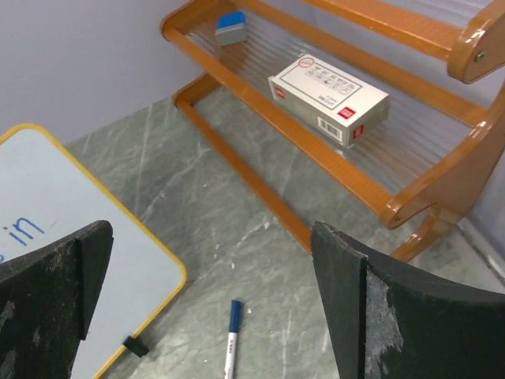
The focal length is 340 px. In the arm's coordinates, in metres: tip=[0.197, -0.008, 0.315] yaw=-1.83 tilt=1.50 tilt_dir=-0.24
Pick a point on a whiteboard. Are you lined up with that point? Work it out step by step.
Whiteboard: pixel (24, 197)
Spot straight below the gripper: (300, 355)
Error right in the image ≈ -0.268 m
Error up in the image ≈ 0.145 m
Image right, in the arm's axes = (cos(yaw), sin(yaw)) = (cos(-1.83), sin(-1.83)) = (-0.256, -0.967)
Image up, in the arm's axes = (-sin(yaw), cos(yaw)) = (0.967, -0.256)
Move = error right × image right + error up × image up = -0.268 × (-0.256, -0.967) + 0.145 × (0.967, -0.256) = (0.209, 0.222) m
Target = tip + move = (0.197, -0.008) + (0.209, 0.222) = (0.406, 0.214) m
Length of the move = √(0.209² + 0.222²) = 0.305 m
Lined up (within 0.02 m)? 0.305 ≥ 0.02, so no
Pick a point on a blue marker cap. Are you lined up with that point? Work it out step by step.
Blue marker cap: pixel (235, 319)
Spot straight below the gripper: (300, 355)
Error right in the image ≈ -0.074 m
Error up in the image ≈ 0.045 m
Image right, in the arm's axes = (cos(yaw), sin(yaw)) = (cos(-1.83), sin(-1.83)) = (-0.256, -0.967)
Image up, in the arm's axes = (-sin(yaw), cos(yaw)) = (0.967, -0.256)
Move = error right × image right + error up × image up = -0.074 × (-0.256, -0.967) + 0.045 × (0.967, -0.256) = (0.062, 0.060) m
Target = tip + move = (0.197, -0.008) + (0.062, 0.060) = (0.259, 0.052) m
Length of the move = √(0.062² + 0.060²) = 0.086 m
Lined up (within 0.02 m)? 0.086 ≥ 0.02, so no
